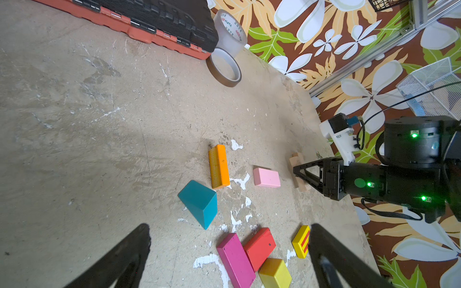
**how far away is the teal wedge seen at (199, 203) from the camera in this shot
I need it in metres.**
0.199

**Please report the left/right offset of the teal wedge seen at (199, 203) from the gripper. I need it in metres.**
left by 0.035

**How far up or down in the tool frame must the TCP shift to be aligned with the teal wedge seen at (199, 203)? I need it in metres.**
down by 0.065

